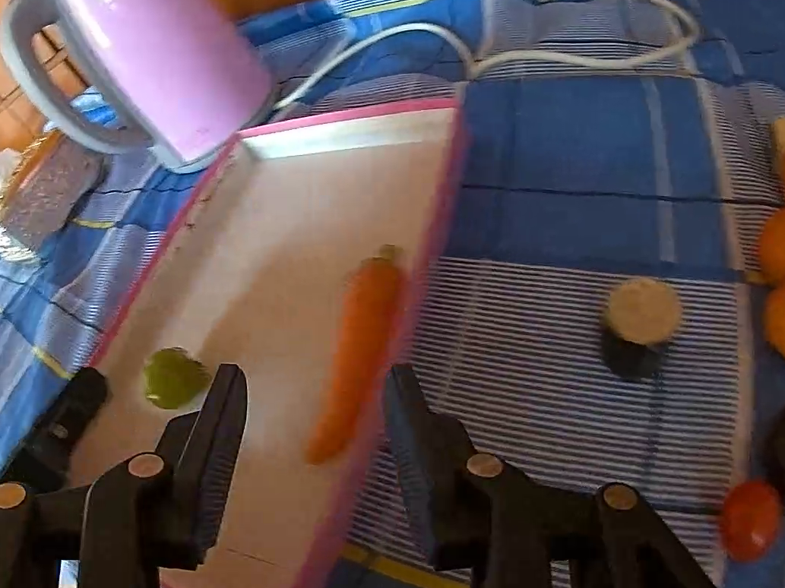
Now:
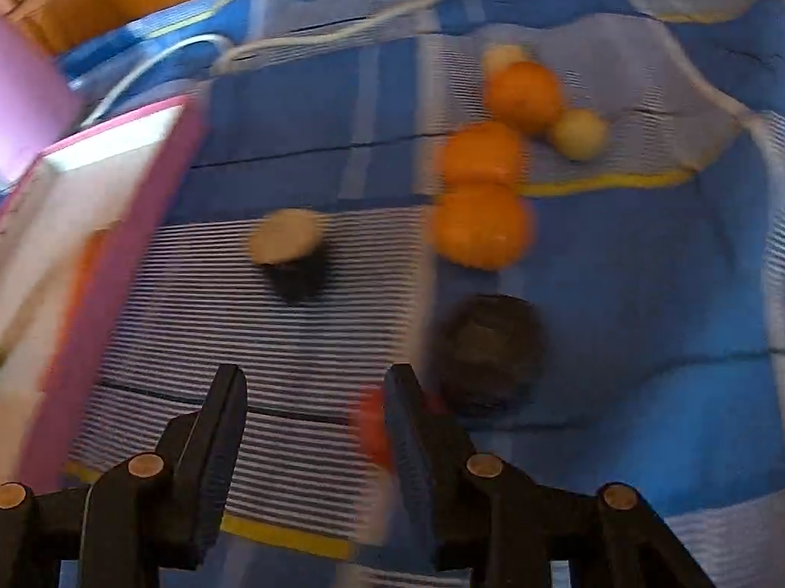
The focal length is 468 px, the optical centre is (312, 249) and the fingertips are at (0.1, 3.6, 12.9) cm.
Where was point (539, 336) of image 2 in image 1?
out of view
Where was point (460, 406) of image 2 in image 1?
out of view
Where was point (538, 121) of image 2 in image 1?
out of view
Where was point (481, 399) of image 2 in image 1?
out of view
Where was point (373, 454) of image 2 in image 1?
[728, 545]
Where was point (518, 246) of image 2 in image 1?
out of view
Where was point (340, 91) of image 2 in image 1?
[619, 127]
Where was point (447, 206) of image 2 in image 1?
[777, 294]
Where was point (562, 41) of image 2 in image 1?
out of view
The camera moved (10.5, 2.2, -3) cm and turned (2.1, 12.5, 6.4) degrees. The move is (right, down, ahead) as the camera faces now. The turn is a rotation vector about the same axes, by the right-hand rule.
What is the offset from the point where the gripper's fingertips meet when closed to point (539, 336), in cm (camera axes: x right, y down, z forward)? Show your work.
Match in image 1: out of view, so can't triangulate
Depth ≈ 13.3 cm
Right of the camera ≈ 7.2 cm
Down from the camera ≈ 2.8 cm
From the fingertips = (right, down, depth) − fingertips = (7.2, 2.8, 13.3) − (0.1, 3.6, 12.9) = (7.1, -0.8, 0.4) cm
If I closed now, would that point be between the fingertips? no
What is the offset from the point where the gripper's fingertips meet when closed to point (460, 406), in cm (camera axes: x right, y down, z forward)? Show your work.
Match in image 1: out of view, so can't triangulate
Depth ≈ 13.6 cm
Right of the camera ≈ 4.6 cm
Down from the camera ≈ 4.9 cm
From the fingertips = (right, down, depth) − fingertips = (4.6, 4.9, 13.6) − (0.1, 3.6, 12.9) = (4.5, 1.3, 0.7) cm
If I closed now, would that point be between the fingertips? maybe
